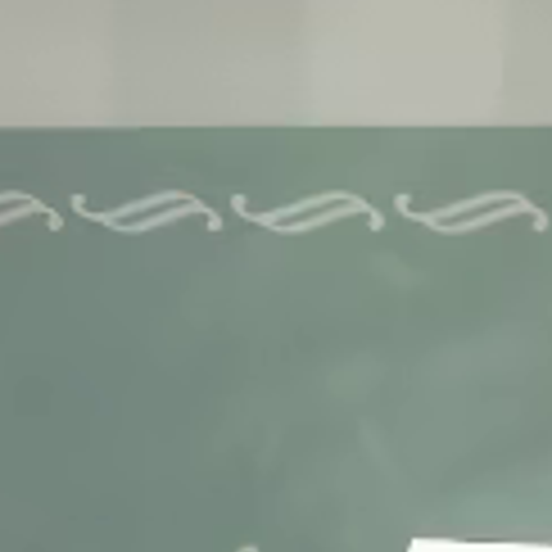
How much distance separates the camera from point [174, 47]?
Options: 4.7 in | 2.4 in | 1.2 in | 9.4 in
9.4 in
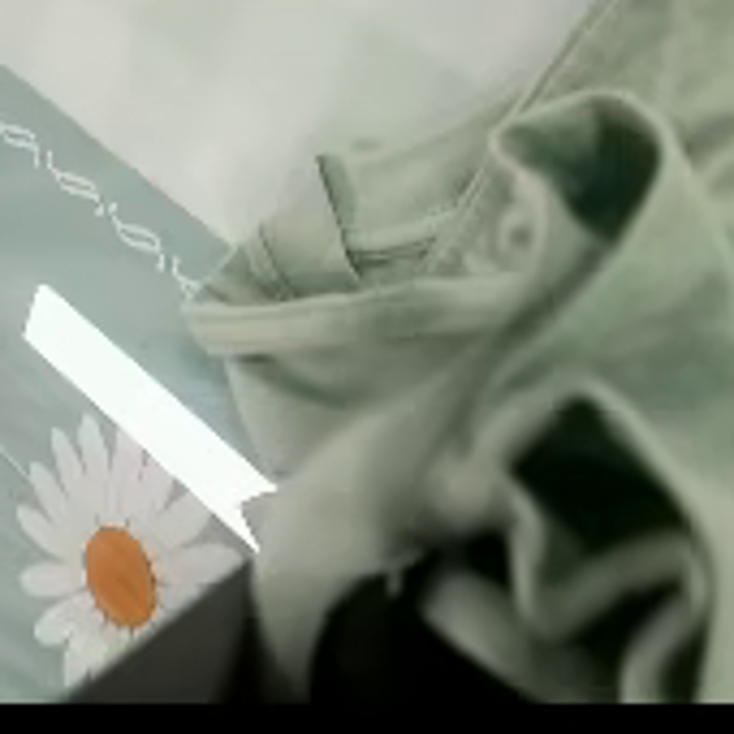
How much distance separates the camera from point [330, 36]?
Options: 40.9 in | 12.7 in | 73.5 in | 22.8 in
12.7 in
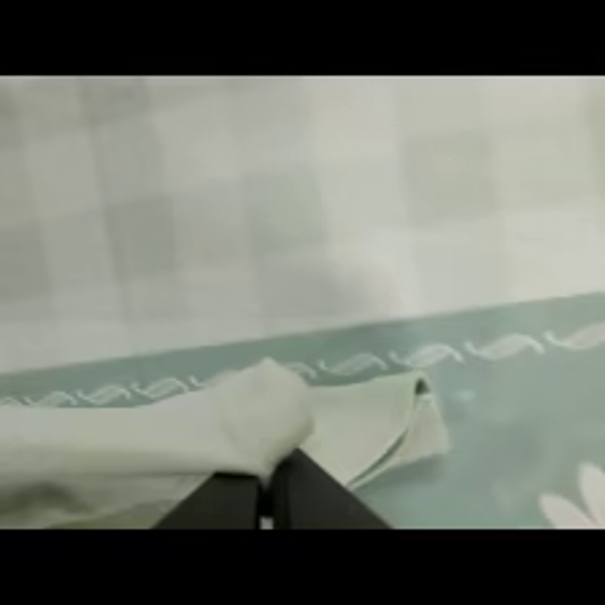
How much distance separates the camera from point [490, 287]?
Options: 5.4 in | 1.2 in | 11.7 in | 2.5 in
11.7 in
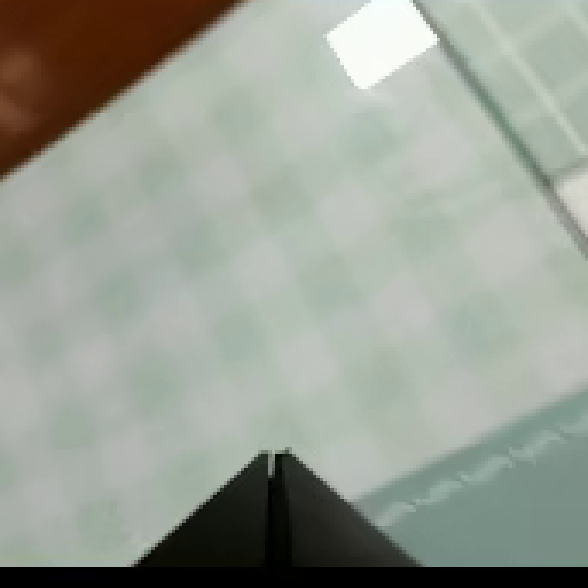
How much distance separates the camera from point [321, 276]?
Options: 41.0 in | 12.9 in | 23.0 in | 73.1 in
23.0 in
